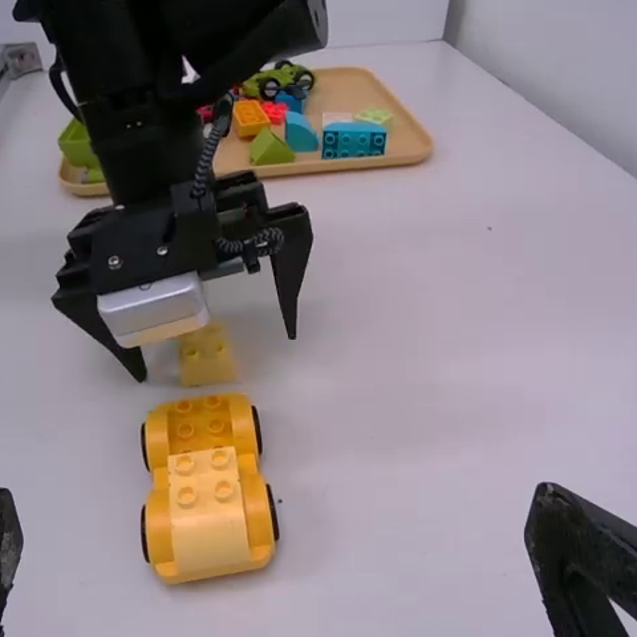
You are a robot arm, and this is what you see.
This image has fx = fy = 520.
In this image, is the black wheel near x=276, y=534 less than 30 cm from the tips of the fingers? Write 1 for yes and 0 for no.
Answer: 1
